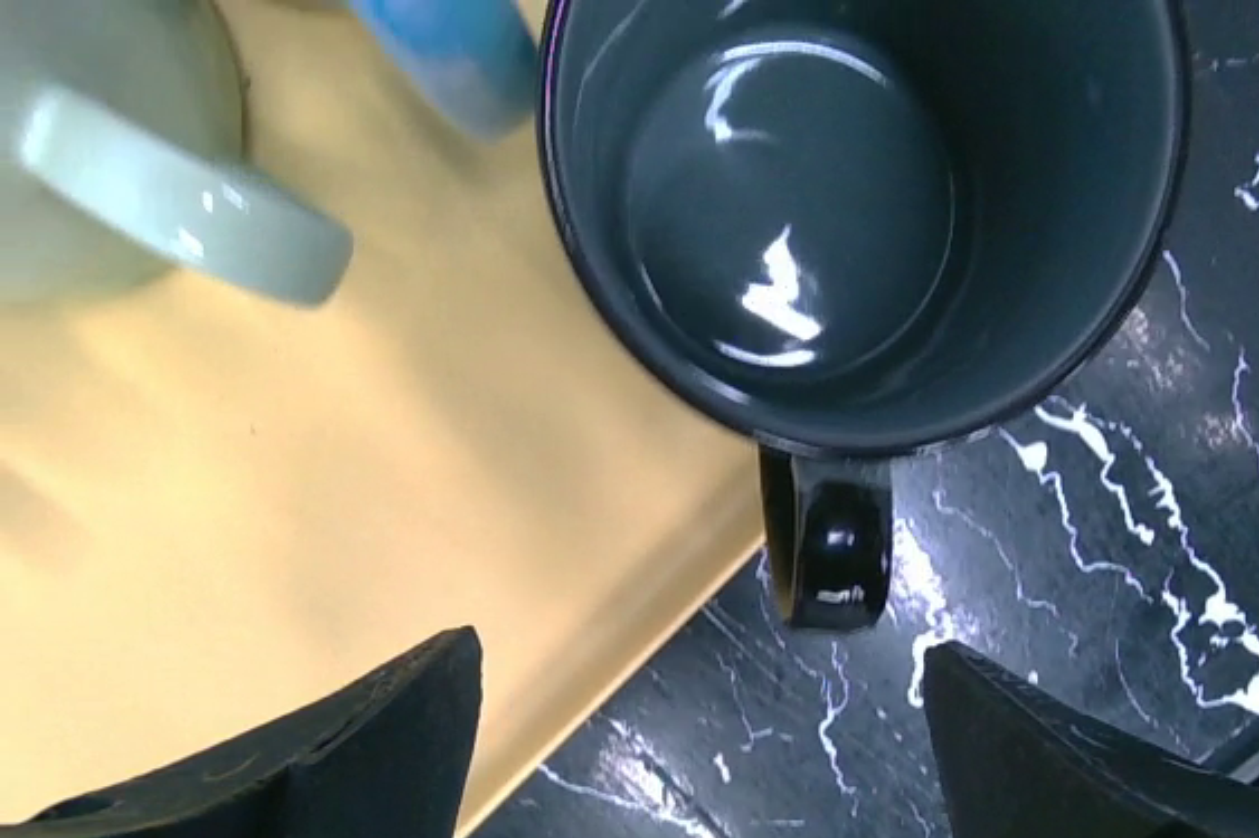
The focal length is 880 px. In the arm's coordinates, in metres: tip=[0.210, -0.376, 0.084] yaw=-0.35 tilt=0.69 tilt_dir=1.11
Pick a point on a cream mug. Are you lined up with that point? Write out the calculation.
Cream mug: at (126, 177)
Spot straight below the gripper: (685, 573)
Error right in the image ≈ -0.082 m
Error up in the image ≈ 0.073 m
Image right, in the arm's axes = (cos(yaw), sin(yaw)) = (cos(-0.35), sin(-0.35)) = (0.939, -0.343)
Image up, in the arm's axes = (-sin(yaw), cos(yaw)) = (0.343, 0.939)
Move = error right · image right + error up · image up = -0.082 · (0.939, -0.343) + 0.073 · (0.343, 0.939) = (-0.052, 0.097) m
New position = tip + move = (0.210, -0.376) + (-0.052, 0.097) = (0.158, -0.279) m
Length of the move = √((-0.052)² + 0.097²) = 0.110 m
Lined up (within 0.02 m)? 0.110 ≥ 0.02, so no
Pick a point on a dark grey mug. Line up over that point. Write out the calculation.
Dark grey mug: at (862, 222)
Spot straight below the gripper: (685, 573)
Error right in the image ≈ 0.039 m
Error up in the image ≈ 0.083 m
Image right, in the arm's axes = (cos(yaw), sin(yaw)) = (cos(-0.35), sin(-0.35)) = (0.939, -0.343)
Image up, in the arm's axes = (-sin(yaw), cos(yaw)) = (0.343, 0.939)
Move = error right · image right + error up · image up = 0.039 · (0.939, -0.343) + 0.083 · (0.343, 0.939) = (0.065, 0.065) m
New position = tip + move = (0.210, -0.376) + (0.065, 0.065) = (0.275, -0.311) m
Length of the move = √(0.065² + 0.065²) = 0.092 m
Lined up before moving (within 0.02 m)? 0.092 ≥ 0.02, so no
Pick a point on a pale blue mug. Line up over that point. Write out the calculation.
Pale blue mug: at (464, 50)
Spot straight below the gripper: (685, 573)
Error right in the image ≈ -0.035 m
Error up in the image ≈ 0.089 m
Image right, in the arm's axes = (cos(yaw), sin(yaw)) = (cos(-0.35), sin(-0.35)) = (0.939, -0.343)
Image up, in the arm's axes = (-sin(yaw), cos(yaw)) = (0.343, 0.939)
Move = error right · image right + error up · image up = -0.035 · (0.939, -0.343) + 0.089 · (0.343, 0.939) = (-0.002, 0.096) m
New position = tip + move = (0.210, -0.376) + (-0.002, 0.096) = (0.208, -0.280) m
Length of the move = √((-0.002)² + 0.096²) = 0.096 m
Lined up before moving (within 0.02 m)? 0.096 ≥ 0.02, so no
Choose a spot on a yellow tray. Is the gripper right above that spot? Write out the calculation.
Yellow tray: at (260, 492)
Spot straight below the gripper: (685, 573)
Error right in the image ≈ -0.101 m
Error up in the image ≈ 0.020 m
Image right, in the arm's axes = (cos(yaw), sin(yaw)) = (cos(-0.35), sin(-0.35)) = (0.939, -0.343)
Image up, in the arm's axes = (-sin(yaw), cos(yaw)) = (0.343, 0.939)
Move = error right · image right + error up · image up = -0.101 · (0.939, -0.343) + 0.020 · (0.343, 0.939) = (-0.088, 0.053) m
New position = tip + move = (0.210, -0.376) + (-0.088, 0.053) = (0.122, -0.323) m
Length of the move = √((-0.088)² + 0.053²) = 0.103 m
Lined up (within 0.02 m)? 0.103 ≥ 0.02, so no
